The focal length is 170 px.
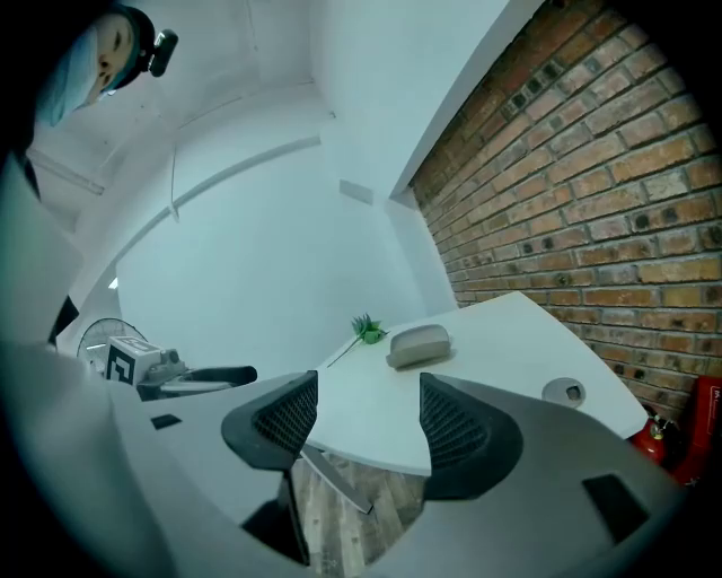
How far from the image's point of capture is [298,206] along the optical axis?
3.204 ft

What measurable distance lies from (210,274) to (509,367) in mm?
1414

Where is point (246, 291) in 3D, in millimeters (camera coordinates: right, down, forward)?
(-692, 20, 905)

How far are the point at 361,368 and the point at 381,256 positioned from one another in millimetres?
694

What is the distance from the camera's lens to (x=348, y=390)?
1.358 ft

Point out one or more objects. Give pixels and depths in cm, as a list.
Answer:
- case [417,344]: 38.5 cm

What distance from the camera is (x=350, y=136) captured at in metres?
0.830

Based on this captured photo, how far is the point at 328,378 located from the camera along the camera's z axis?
518mm

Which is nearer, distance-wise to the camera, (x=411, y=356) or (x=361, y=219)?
(x=411, y=356)

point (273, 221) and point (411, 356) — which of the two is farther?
point (273, 221)

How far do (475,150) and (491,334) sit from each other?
0.622m

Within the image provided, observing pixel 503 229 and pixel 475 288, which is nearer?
pixel 503 229

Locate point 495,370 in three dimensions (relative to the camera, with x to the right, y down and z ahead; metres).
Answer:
(0.251, 0.155, 0.254)

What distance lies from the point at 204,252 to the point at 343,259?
0.937 m

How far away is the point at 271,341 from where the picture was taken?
90.9 centimetres

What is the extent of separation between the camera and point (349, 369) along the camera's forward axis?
530mm

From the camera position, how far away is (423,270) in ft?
3.024

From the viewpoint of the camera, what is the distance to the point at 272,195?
3.138 feet
